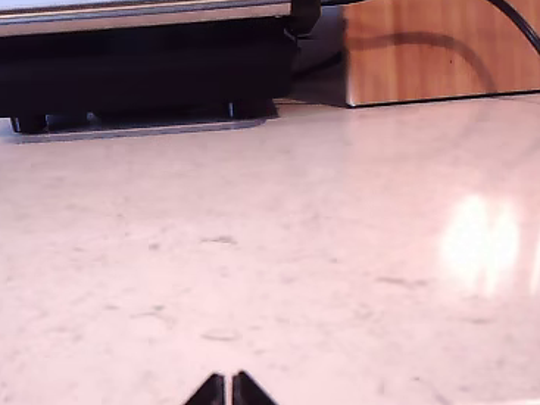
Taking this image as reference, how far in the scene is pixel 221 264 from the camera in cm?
26.6

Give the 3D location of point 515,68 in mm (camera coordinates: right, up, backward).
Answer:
(192, 104, -556)

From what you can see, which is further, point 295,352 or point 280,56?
point 280,56

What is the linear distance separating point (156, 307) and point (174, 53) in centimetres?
29.1

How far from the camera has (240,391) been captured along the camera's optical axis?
0.391 ft

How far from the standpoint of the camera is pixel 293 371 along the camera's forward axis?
0.191 m

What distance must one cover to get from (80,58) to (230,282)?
0.948 ft

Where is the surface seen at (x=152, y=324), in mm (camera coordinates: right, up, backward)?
(-39, -41, -219)

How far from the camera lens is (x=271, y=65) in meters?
0.497

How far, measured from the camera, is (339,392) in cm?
18.0

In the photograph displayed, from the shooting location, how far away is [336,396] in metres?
0.179

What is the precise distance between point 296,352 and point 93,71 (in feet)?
1.119

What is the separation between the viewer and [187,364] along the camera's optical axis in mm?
194

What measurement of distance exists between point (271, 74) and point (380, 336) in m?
0.323

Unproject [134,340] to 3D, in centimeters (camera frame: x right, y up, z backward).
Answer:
(-4.4, -4.5, -20.9)

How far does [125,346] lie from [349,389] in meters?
0.072

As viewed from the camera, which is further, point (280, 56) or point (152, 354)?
point (280, 56)

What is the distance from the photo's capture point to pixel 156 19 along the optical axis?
17.52 inches

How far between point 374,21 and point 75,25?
22.8 cm

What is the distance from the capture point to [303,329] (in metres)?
0.216
